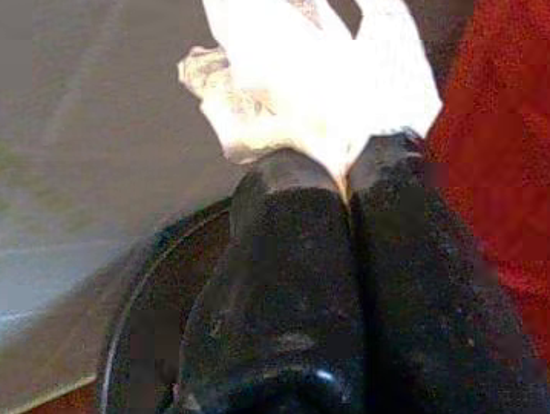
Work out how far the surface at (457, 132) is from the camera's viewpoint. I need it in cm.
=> 30.7 cm.
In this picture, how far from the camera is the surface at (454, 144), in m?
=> 0.317 m.
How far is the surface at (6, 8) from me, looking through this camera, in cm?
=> 22.9 cm.
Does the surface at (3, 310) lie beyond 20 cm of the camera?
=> Yes.
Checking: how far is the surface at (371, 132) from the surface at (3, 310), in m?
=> 0.446 m.
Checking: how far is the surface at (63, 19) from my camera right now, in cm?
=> 24.4 cm.
